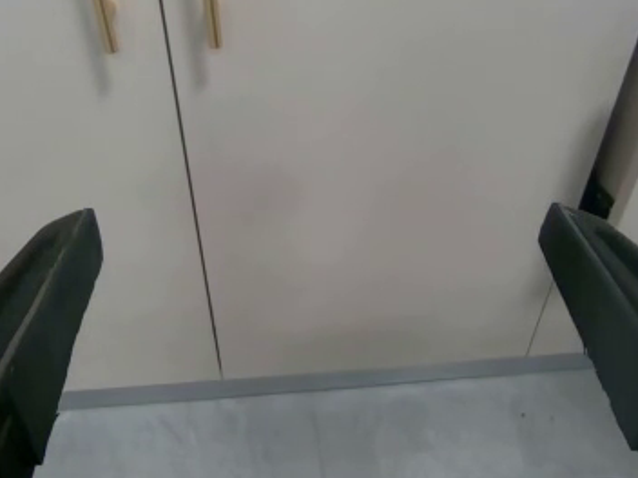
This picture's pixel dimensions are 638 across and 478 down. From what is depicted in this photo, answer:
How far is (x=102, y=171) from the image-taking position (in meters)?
0.506

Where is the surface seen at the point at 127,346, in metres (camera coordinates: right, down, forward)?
(-0.217, 0.122, 0.655)

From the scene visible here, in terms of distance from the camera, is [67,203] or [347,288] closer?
[67,203]

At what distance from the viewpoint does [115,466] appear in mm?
748

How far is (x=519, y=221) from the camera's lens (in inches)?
24.91

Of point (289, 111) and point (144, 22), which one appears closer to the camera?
point (144, 22)

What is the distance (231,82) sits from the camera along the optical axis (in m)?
0.479

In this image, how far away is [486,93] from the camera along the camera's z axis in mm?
529

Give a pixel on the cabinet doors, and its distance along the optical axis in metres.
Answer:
(392, 138), 0.542 metres

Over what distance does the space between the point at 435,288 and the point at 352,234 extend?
0.136 meters

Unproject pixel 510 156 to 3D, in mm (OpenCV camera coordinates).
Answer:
(179, -78, 577)

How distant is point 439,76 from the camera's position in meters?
0.510

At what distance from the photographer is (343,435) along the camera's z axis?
0.797 m

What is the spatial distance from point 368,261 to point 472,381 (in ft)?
1.099

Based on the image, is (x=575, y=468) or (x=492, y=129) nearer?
(x=492, y=129)

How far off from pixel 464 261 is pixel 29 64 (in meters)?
0.463

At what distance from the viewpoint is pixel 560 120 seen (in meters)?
0.562

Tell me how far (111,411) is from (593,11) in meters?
0.729
